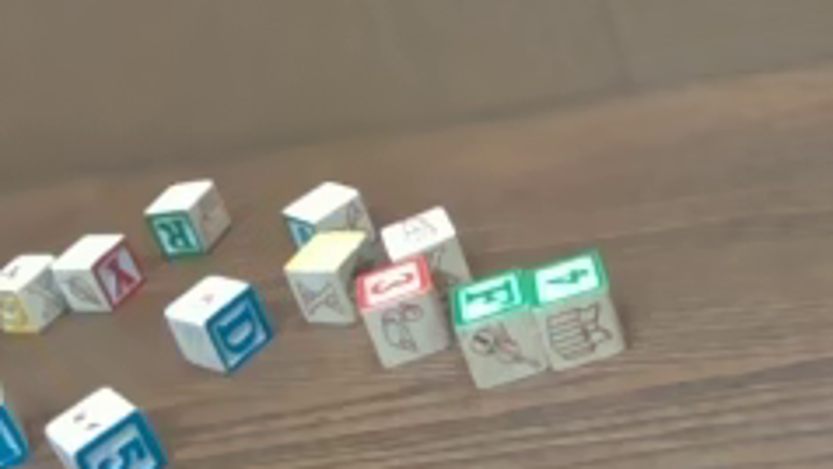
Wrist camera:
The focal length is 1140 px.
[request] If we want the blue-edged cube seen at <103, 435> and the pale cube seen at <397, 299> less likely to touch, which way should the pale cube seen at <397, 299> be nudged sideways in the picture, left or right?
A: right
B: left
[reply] A
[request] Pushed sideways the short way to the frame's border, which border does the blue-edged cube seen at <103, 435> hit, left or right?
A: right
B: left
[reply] B
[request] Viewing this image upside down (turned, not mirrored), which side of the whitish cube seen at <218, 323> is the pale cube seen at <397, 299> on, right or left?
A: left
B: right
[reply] A
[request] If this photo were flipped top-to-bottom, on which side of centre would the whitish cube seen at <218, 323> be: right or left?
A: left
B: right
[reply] A
